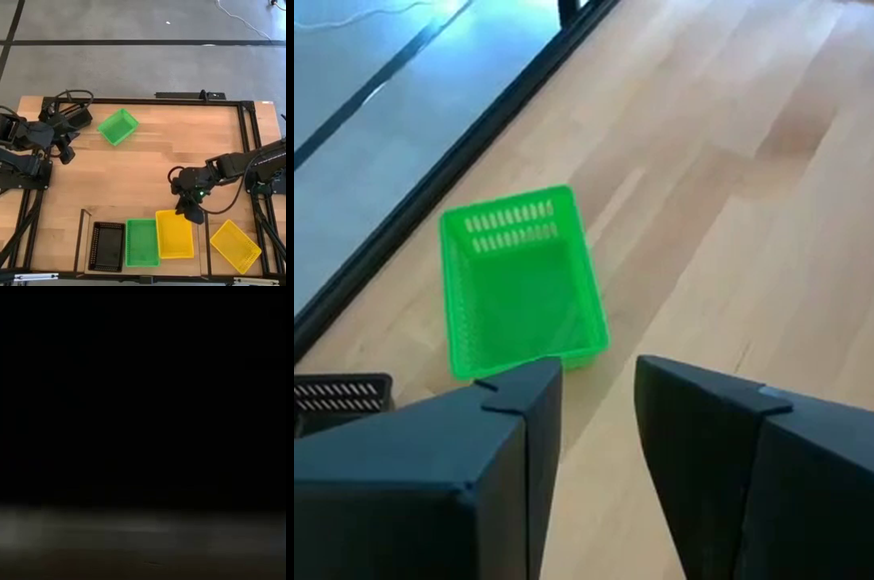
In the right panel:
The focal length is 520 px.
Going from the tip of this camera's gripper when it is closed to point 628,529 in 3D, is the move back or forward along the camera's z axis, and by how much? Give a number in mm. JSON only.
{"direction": "forward", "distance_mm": 240}

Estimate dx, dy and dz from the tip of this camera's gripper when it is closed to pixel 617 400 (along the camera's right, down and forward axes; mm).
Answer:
(21, 63, 284)

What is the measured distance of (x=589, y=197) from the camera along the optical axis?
49.2 centimetres

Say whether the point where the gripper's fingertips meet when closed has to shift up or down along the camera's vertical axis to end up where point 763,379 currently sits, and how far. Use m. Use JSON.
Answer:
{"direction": "down", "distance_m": 0.046}

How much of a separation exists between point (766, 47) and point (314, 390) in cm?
55.5

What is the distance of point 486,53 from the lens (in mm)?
1956

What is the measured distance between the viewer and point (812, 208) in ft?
1.526

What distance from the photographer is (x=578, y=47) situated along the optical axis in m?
0.603

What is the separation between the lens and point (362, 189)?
5.417 ft

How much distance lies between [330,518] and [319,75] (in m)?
2.364

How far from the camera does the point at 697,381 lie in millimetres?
85

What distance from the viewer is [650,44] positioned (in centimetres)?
59.4

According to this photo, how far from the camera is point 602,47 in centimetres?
59.9

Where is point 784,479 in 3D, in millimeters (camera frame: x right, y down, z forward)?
(23, 21, 60)

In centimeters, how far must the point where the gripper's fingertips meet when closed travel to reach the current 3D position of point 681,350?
31.0

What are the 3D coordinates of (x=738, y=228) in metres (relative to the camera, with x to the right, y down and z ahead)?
(0.132, -0.054, 0.461)

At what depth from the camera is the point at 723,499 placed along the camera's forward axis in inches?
2.69

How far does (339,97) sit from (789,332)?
198.5 centimetres

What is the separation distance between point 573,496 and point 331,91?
204.3 centimetres

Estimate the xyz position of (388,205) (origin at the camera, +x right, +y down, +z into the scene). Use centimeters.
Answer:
(-61.5, -26.5, 159.9)

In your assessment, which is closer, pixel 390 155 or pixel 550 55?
pixel 550 55

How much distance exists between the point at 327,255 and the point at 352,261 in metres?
1.205

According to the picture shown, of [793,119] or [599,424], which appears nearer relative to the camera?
[599,424]

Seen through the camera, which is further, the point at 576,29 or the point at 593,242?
the point at 576,29

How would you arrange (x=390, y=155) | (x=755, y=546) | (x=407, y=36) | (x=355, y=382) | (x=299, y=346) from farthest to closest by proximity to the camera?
(x=407, y=36), (x=390, y=155), (x=299, y=346), (x=355, y=382), (x=755, y=546)

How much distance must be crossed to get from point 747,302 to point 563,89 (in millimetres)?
310

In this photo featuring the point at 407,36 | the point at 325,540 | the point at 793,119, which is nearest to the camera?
the point at 325,540
